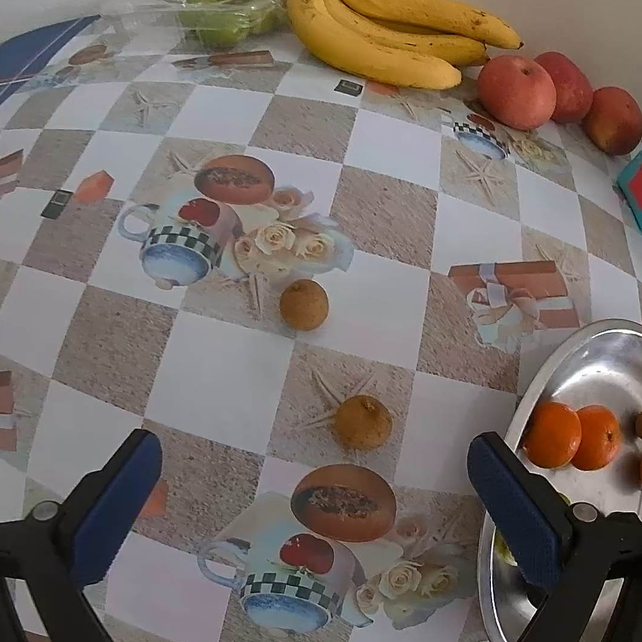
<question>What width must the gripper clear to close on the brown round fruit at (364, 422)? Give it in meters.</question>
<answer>~0.027 meters.</answer>
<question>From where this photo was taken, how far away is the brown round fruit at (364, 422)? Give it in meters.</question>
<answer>~0.160 meters.</answer>
